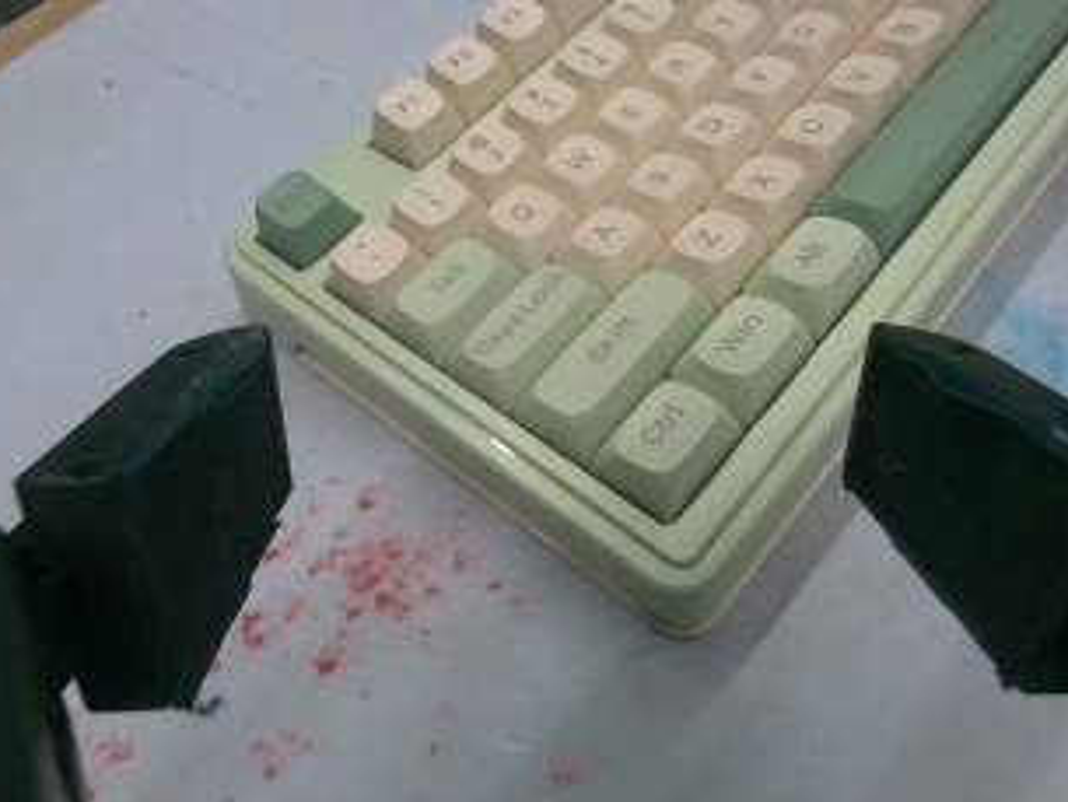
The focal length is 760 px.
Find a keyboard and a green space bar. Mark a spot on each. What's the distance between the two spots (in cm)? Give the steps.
Keyboard: at (586, 260), depth: about 15.5 cm
Green space bar: at (912, 159), depth: about 15.3 cm
Offset in the image plane: about 6.9 cm
Depth offset = 15.5 - 15.3 = 0.2 cm
Distance = sqrt(offset in the image plane^2 + depth offset^2) = sqrt(6.9^2 + 0.2^2) = 6.9 cm
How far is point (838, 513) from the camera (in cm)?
14.6
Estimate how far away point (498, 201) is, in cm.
16.7
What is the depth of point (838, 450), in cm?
14.3
